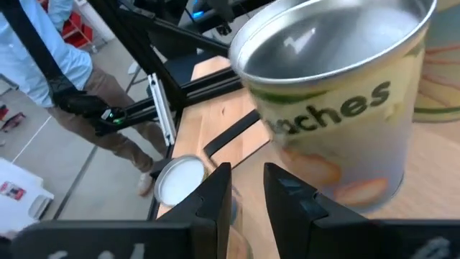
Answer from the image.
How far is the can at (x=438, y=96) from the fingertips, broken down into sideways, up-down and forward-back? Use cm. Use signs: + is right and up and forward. (10.5, 2.9, 2.9)
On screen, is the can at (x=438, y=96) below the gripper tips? no
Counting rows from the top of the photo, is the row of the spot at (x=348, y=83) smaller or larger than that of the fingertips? smaller
